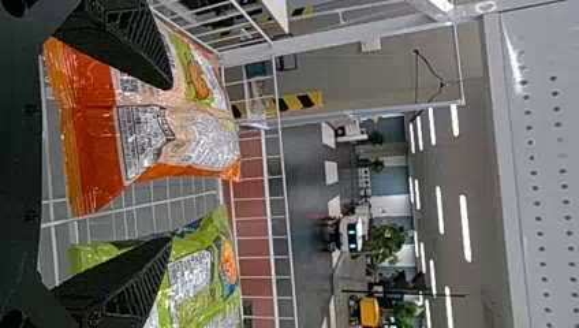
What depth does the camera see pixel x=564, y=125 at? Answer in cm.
It's about 30.4 cm away.
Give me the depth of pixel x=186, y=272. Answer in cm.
Looks like 24.6 cm.
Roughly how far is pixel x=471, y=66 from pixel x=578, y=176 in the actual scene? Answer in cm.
roughly 176.2 cm
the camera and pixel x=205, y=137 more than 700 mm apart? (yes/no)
no
